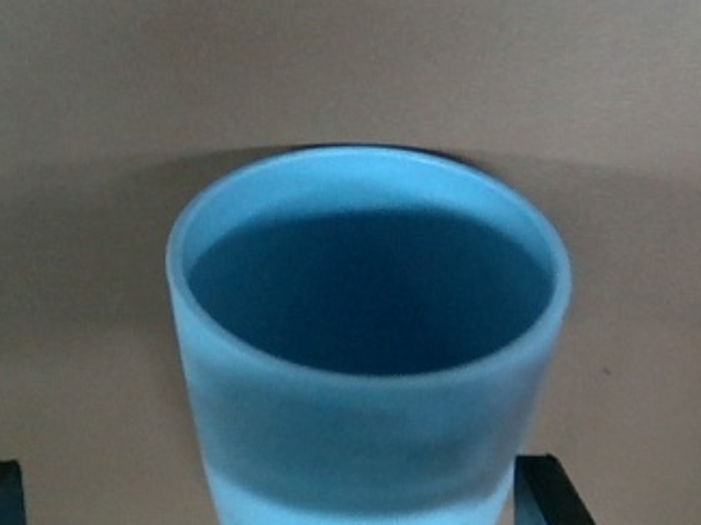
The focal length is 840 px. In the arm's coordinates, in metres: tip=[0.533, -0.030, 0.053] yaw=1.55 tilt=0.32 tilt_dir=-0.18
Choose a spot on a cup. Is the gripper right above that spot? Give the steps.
Cup: pixel (370, 295)
Where the gripper would land: (270, 472)
Gap right in the picture ≈ 0.021 m
Gap up in the picture ≈ 0.013 m
Picture right, in the arm's axes = (cos(yaw), sin(yaw)) = (cos(1.55), sin(1.55)) = (0.021, 1.000)
Picture up, in the arm's axes = (-sin(yaw), cos(yaw)) = (-1.000, 0.021)
Move = gap right * picture right + gap up * picture up = 0.021 * (0.021, 1.000) + 0.013 * (-1.000, 0.021) = (-0.013, 0.021) m
Goal = tip + move = (0.533, -0.030) + (-0.013, 0.021) = (0.520, -0.009) m
Length of the move = sqrt((-0.013)^2 + 0.021^2) = 0.025 m
Lined up (within 0.02 m)? 0.025 >= 0.02, so no
